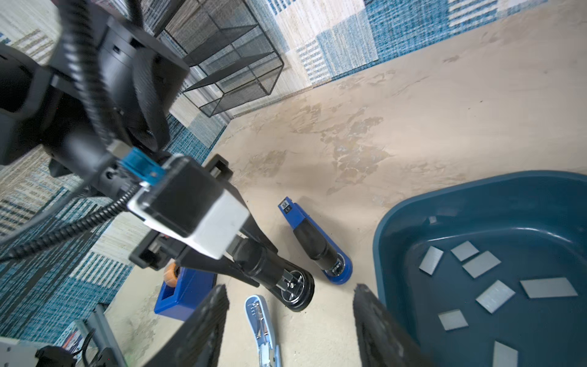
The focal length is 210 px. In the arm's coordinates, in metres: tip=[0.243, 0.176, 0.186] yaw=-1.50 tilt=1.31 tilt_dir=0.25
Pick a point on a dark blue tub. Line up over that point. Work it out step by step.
Dark blue tub: at (520, 214)
Where the gripper would land: (387, 353)
Gap right in the picture: about 0.148 m
Gap up in the picture: about 0.078 m
Picture right, in the arm's axes = (cos(yaw), sin(yaw)) = (cos(-1.50), sin(-1.50)) = (0.071, -0.997)
Picture up, in the arm's axes = (-sin(yaw), cos(yaw)) = (0.997, 0.071)
Move = gap right * picture right + gap up * picture up = 0.148 * (0.071, -0.997) + 0.078 * (0.997, 0.071) = (0.088, -0.142) m
Goal = tip + move = (0.243, 0.176) + (0.088, -0.142) = (0.331, 0.034) m
Length of the move = sqrt(0.088^2 + (-0.142)^2) = 0.167 m
Lined up before moving (within 0.02 m)? 0.167 >= 0.02, so no
